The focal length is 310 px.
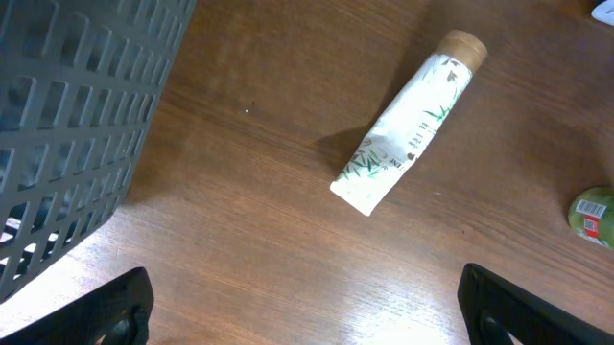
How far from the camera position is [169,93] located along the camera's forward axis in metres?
0.35

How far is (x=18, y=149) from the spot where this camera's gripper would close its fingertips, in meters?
0.17

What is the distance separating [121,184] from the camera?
1.086ft

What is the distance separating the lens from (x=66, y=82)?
0.17 meters

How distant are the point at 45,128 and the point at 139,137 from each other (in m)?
0.16

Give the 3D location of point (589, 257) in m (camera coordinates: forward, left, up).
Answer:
(0.394, -0.360, -0.108)

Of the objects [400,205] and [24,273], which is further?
[400,205]

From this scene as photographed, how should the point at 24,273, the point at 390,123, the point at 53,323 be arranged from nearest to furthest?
1. the point at 53,323
2. the point at 24,273
3. the point at 390,123

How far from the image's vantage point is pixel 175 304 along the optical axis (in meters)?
0.39

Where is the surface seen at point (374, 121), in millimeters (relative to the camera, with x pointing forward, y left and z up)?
(360, -77, 60)

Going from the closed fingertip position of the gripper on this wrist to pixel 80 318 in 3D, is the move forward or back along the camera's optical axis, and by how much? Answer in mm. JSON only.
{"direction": "back", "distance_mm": 29}

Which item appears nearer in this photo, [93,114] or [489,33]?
[93,114]

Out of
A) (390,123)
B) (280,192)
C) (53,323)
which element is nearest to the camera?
(53,323)

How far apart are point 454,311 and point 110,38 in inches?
18.08

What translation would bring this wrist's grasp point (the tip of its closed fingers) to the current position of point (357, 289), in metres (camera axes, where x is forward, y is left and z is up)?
(0.295, -0.063, -0.113)

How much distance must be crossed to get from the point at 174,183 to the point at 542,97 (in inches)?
17.42

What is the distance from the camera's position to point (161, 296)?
0.38m

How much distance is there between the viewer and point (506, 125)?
36.5cm

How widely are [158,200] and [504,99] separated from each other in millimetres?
421

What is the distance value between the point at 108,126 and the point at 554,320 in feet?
0.93

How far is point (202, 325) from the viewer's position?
0.39m

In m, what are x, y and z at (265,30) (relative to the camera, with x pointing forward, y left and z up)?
(0.341, 0.046, 0.157)

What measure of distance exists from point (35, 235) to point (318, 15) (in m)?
0.32

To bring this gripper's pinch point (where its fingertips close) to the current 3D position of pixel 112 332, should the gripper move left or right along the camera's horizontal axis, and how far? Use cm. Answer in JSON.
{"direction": "left", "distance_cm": 5.1}

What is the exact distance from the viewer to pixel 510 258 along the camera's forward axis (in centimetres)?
39.1

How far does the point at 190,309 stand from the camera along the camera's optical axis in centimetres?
38.7
